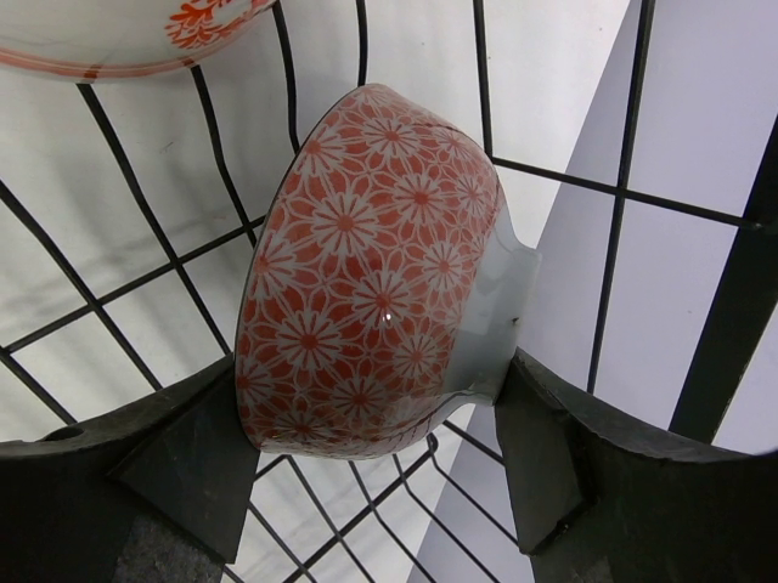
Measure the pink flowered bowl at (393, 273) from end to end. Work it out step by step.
Actual size ≈ 8.3 cm
Endpoints: (341, 457), (436, 116)
Apparent size = √((436 − 341)² + (457 − 116)²) = 354 px
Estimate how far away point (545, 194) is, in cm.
32.4
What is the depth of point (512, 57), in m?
0.246
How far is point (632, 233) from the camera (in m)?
0.343
